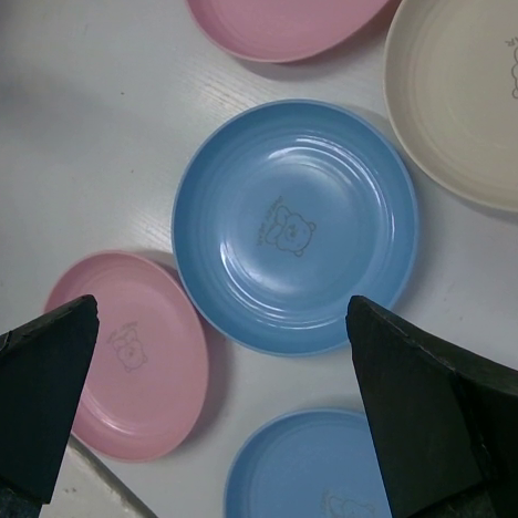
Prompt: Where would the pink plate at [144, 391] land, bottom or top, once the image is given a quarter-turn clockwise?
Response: top

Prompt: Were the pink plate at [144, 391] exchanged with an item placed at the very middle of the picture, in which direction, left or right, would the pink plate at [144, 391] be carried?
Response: right

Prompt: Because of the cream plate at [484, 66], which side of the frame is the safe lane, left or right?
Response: left

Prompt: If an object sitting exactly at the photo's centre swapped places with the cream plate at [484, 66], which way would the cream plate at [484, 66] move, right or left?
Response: left

